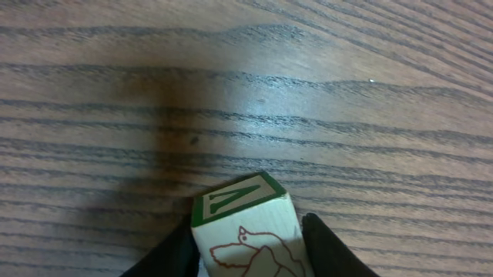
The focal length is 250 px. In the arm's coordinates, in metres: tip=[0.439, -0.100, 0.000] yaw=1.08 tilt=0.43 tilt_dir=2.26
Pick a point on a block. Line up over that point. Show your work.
Block: pixel (239, 201)
Where the gripper would land: (245, 227)
Gap right in the picture ≈ -0.004 m
Gap up in the picture ≈ 0.014 m
Picture right, in the arm's axes = (cos(yaw), sin(yaw)) = (cos(1.08), sin(1.08)) = (0.471, 0.882)
Picture up, in the arm's axes = (-sin(yaw), cos(yaw)) = (-0.882, 0.471)
Move = gap right * picture right + gap up * picture up = -0.004 * (0.471, 0.882) + 0.014 * (-0.882, 0.471) = (-0.014, 0.003) m
New position = tip + move = (0.439, -0.100) + (-0.014, 0.003) = (0.425, -0.097) m
Length of the move = sqrt((-0.014)^2 + 0.003^2) = 0.014 m
Lined up already (within 0.02 m)? 0.014 < 0.02, so yes
